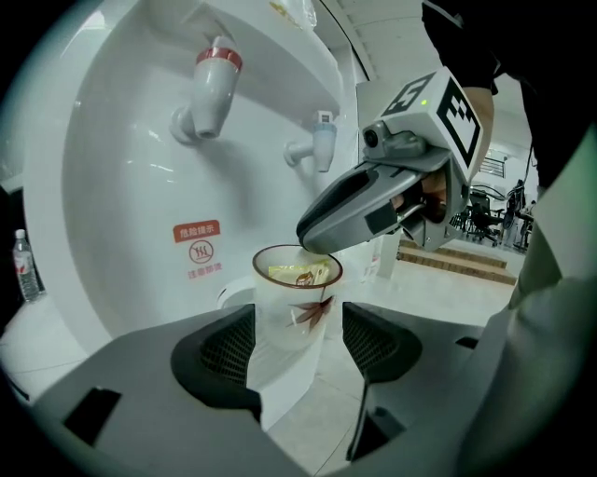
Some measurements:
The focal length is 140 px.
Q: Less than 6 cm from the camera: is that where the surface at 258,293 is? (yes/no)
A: No
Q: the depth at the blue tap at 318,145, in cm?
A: 12.6 cm
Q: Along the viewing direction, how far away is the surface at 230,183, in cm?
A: 11.2 cm
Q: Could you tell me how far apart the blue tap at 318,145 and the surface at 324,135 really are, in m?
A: 0.012 m
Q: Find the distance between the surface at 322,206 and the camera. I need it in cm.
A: 14.7 cm
